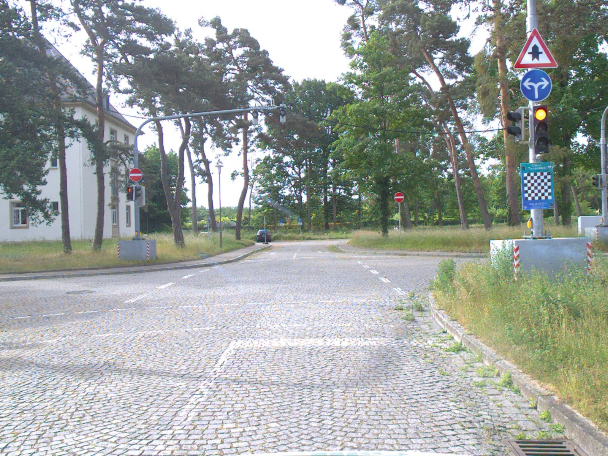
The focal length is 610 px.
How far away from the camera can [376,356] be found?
7.32 m

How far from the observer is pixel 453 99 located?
39467mm

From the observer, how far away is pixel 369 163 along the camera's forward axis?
41666mm

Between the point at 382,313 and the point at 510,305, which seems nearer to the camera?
the point at 510,305

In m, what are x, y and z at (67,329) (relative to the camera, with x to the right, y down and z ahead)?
(-4.04, 1.65, 10.63)

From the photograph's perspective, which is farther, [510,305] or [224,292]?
[224,292]

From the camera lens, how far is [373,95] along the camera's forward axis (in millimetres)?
43681

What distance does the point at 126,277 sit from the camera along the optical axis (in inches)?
860

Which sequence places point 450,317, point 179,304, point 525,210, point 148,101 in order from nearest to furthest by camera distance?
point 450,317, point 179,304, point 148,101, point 525,210

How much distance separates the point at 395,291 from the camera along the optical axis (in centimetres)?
1409

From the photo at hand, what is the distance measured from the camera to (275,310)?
11453 millimetres

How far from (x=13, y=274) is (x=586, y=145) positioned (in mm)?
36017

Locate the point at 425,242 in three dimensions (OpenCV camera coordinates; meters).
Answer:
(6.96, 0.78, 34.98)

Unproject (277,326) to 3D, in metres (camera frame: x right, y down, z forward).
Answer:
(-0.41, 1.45, 9.52)

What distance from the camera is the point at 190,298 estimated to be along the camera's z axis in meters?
14.0

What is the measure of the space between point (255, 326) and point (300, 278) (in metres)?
8.57

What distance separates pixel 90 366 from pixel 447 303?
5623 millimetres

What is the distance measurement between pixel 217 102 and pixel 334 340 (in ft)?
89.7

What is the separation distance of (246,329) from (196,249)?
2573 cm

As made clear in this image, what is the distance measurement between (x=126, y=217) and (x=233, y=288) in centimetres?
5044

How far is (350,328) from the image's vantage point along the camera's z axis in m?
9.24

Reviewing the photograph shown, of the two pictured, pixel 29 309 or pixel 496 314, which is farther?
pixel 29 309

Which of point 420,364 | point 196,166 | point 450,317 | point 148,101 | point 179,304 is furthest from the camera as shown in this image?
point 196,166
